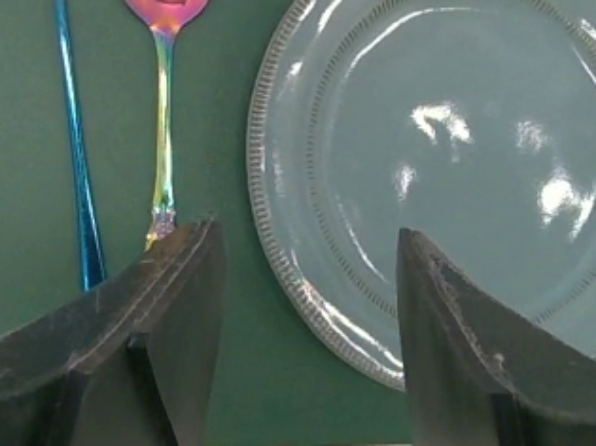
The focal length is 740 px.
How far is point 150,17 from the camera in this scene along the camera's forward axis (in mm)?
305

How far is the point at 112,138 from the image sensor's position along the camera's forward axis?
0.31 metres

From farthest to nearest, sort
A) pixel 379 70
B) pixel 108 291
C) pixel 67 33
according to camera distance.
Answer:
pixel 379 70 → pixel 67 33 → pixel 108 291

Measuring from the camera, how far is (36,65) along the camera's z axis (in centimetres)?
30.2

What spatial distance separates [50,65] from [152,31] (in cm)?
4.4

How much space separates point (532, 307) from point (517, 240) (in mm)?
32

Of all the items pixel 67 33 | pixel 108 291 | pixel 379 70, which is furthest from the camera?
pixel 379 70

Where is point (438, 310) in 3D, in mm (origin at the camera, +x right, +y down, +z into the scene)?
(19, 12, 99)

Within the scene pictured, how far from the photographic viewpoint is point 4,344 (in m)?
0.09

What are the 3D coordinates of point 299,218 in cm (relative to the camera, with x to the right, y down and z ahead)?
(0.1, -0.2, 31.9)

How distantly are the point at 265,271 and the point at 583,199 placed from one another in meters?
0.16

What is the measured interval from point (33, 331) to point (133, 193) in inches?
8.88

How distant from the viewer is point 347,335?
323 millimetres

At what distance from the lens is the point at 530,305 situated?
0.35 m

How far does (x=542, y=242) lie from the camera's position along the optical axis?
0.35m

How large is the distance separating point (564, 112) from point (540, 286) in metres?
0.09

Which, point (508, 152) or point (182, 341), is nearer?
point (182, 341)

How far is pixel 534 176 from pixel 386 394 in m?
0.12

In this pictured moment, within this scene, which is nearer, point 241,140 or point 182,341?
point 182,341

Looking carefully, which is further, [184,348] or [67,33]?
[67,33]

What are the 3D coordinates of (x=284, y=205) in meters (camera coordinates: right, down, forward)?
(-0.005, -0.008, 0.316)

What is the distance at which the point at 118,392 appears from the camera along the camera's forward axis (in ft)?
0.26

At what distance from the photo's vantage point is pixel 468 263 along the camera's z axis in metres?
0.35
